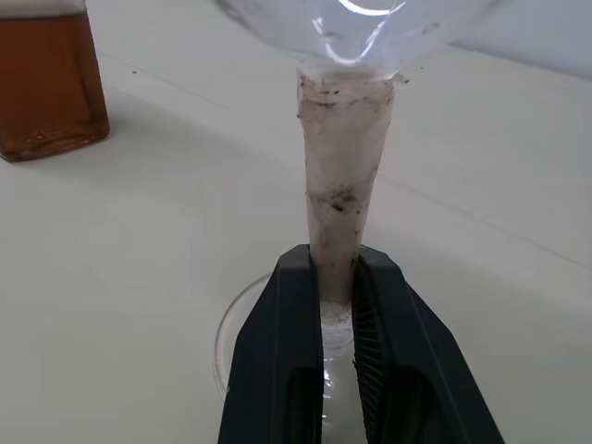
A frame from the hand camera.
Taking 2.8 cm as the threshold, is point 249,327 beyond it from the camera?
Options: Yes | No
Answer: Yes
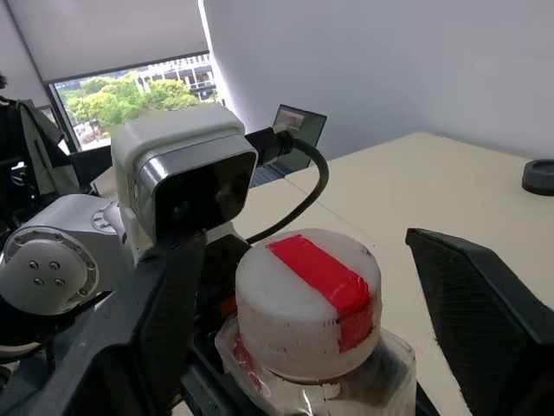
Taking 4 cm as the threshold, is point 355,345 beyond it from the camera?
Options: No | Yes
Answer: Yes
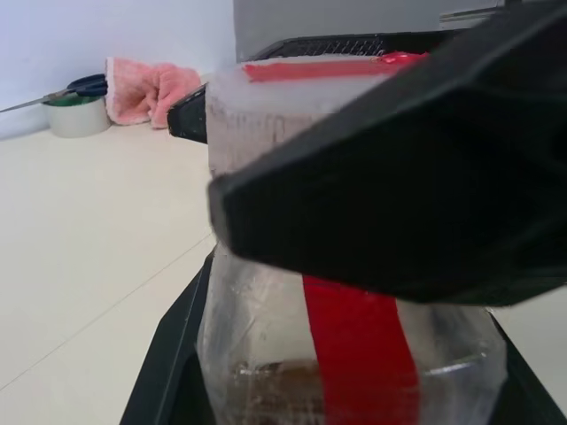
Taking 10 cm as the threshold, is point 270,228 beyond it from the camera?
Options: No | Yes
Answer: No
